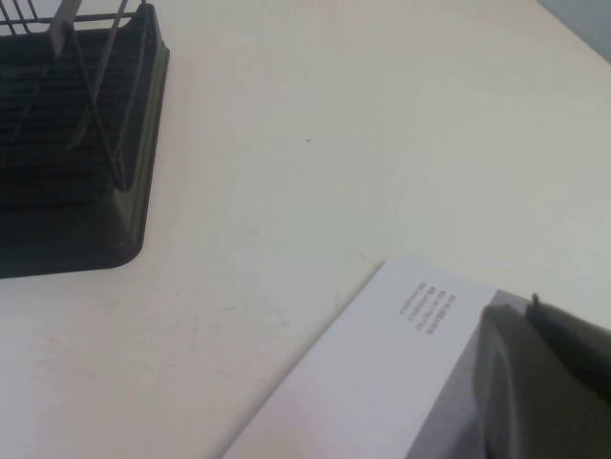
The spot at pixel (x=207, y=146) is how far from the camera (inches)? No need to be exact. 16
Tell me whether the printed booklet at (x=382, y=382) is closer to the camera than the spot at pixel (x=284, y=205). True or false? true
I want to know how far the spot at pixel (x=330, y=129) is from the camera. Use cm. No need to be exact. 42
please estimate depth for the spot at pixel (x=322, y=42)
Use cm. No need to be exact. 53
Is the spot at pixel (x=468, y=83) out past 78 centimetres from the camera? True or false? false
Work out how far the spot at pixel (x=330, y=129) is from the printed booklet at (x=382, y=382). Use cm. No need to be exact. 23
